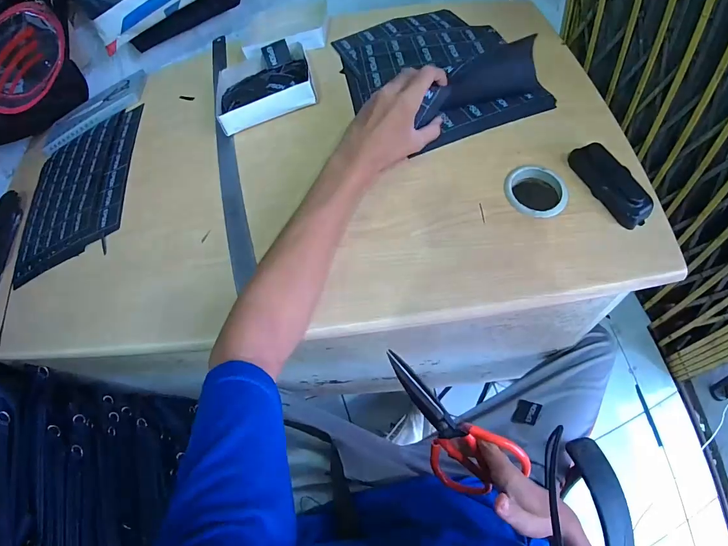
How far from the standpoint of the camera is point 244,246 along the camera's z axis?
41.6 centimetres

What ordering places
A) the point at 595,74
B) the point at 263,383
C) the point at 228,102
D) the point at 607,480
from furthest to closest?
the point at 595,74 > the point at 228,102 > the point at 607,480 > the point at 263,383

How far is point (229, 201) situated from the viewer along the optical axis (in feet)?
1.471

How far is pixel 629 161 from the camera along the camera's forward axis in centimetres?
36.4

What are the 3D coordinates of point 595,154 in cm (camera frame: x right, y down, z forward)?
(25.2, -13.2, 37.0)

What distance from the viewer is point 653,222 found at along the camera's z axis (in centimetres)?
33.5

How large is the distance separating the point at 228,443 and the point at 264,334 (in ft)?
0.359

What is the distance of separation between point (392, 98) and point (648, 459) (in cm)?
124.2

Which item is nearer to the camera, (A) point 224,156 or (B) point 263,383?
(B) point 263,383

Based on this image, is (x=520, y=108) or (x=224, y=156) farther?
(x=224, y=156)

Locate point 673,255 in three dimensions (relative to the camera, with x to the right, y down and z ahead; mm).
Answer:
(317, -17, 318)

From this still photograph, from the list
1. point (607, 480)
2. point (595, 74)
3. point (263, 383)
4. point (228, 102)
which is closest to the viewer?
point (263, 383)

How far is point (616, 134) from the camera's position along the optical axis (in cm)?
39.1

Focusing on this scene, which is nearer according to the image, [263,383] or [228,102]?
[263,383]

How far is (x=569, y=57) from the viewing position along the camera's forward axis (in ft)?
1.521

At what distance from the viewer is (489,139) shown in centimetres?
42.1

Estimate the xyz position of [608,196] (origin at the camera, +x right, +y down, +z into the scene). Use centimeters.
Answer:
(25.2, -8.0, 35.0)

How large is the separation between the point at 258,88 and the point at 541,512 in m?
0.621

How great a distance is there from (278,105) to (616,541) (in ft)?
2.365

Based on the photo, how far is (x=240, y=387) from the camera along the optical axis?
27.8 cm

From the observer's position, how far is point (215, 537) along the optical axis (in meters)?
0.169

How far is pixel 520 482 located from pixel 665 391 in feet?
3.053

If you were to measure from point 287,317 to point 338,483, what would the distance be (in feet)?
0.962
